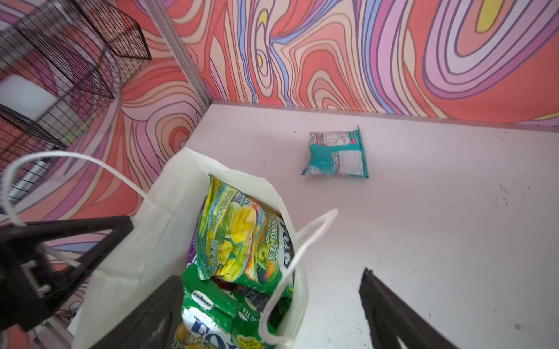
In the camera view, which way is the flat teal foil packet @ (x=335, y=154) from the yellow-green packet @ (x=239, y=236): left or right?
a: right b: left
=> a: right
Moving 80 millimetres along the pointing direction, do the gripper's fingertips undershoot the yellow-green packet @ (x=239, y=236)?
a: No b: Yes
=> b: Yes
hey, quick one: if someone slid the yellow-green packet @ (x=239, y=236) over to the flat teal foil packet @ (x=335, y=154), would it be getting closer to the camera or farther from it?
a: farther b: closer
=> a: farther
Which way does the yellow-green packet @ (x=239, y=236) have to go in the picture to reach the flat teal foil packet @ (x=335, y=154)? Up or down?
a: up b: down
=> a: up
